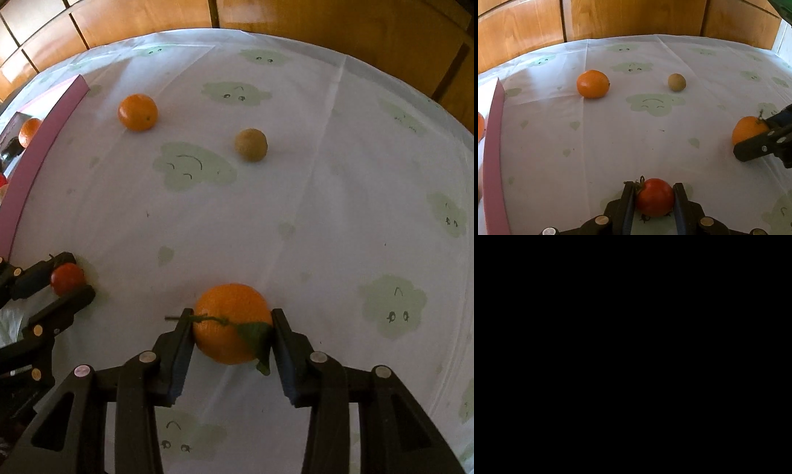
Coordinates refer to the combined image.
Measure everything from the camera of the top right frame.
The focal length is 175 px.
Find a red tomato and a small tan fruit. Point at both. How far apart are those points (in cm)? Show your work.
Red tomato: at (656, 200), depth ≈ 10.1 cm
Small tan fruit: at (677, 82), depth ≈ 21.1 cm
Offset across the image ≈ 11.4 cm
Depth offset = 21.1 - 10.1 = 11.0 cm
Straight-line distance = √(offset across the image² + depth offset²) = √(11.4² + 11.0²) = 15.8 cm
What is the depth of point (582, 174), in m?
0.128
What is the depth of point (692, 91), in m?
0.224
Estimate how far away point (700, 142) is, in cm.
16.3
